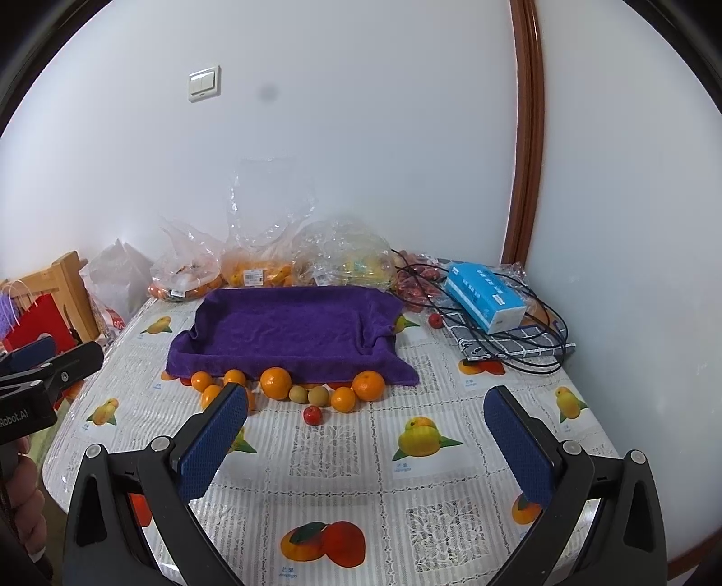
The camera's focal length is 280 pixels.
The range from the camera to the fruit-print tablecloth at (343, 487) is 9.7in.
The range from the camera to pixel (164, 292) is 20.6in.
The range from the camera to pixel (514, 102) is 19.2in.
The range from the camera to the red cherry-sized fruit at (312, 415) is 12.4in.
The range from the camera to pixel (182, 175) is 21.6in.
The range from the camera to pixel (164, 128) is 18.3in.
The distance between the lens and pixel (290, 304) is 21.1in.
